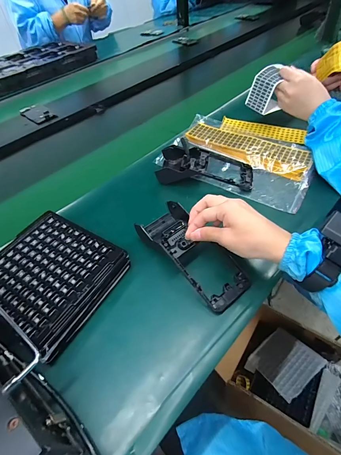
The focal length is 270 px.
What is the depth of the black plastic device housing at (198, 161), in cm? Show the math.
Edge pixels: (155, 171), (252, 179)
Actual size ≈ 18.9 cm
Apparent size = sqrt((252 - 155)^2 + (179 - 171)^2) = 97 px
Distance from the camera = focal length * actual size / apparent size = 270 * 18.9 / 97 = 52.6 cm
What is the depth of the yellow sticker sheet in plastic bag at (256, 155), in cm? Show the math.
Edge pixels: (187, 131), (310, 167)
Actual size ≈ 26.8 cm
Apparent size = sqrt((310 - 187)^2 + (167 - 131)^2) = 128 px
Distance from the camera = focal length * actual size / apparent size = 270 * 26.8 / 128 = 56.5 cm
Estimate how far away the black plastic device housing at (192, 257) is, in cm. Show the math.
Edge pixels: (135, 223), (223, 313)
Actual size ≈ 18.6 cm
Apparent size = sqrt((223 - 135)^2 + (313 - 223)^2) = 126 px
Distance from the camera = focal length * actual size / apparent size = 270 * 18.6 / 126 = 39.9 cm
